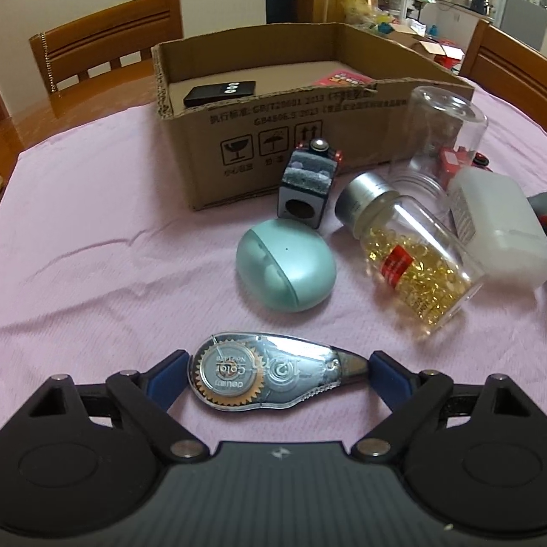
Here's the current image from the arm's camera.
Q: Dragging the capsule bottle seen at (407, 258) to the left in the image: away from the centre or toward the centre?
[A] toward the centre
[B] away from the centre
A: [A]
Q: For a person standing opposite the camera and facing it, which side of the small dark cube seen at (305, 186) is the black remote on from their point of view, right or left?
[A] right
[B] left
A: [A]
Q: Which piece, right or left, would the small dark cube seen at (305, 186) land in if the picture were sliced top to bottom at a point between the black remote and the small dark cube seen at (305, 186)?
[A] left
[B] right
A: [B]
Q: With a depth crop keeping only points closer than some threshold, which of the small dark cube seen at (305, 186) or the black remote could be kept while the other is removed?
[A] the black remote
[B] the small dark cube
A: [B]
